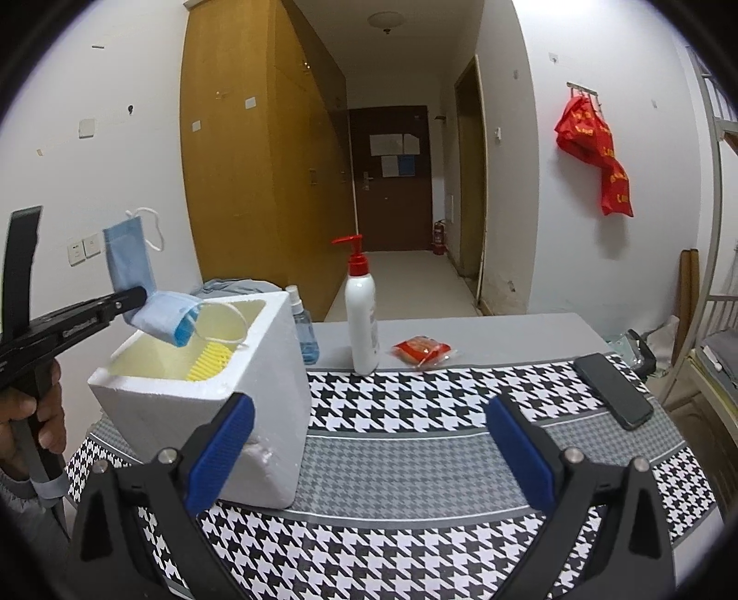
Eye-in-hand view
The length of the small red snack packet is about 8 centimetres.
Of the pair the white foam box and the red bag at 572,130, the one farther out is the red bag.
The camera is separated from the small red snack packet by 42 centimetres.
